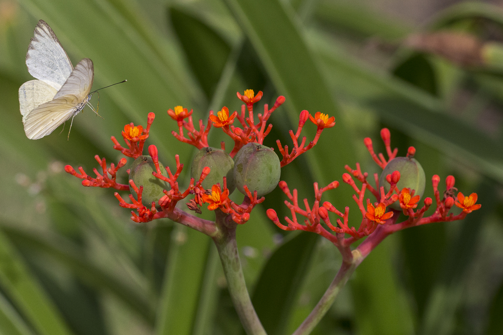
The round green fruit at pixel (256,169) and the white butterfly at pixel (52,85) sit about 7.7cm from each other.
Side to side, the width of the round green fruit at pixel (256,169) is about 1.4cm.
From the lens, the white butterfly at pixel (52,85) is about 20.0cm away.
